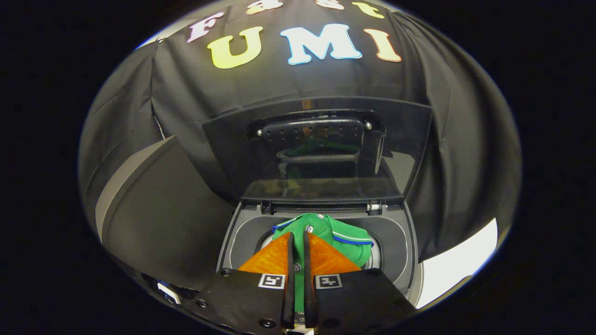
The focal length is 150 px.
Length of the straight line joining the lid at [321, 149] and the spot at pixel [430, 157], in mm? About 774 mm.
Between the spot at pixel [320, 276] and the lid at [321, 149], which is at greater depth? The lid at [321, 149].
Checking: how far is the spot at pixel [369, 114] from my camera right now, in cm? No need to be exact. About 17 cm.
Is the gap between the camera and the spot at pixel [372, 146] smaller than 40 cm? Yes.
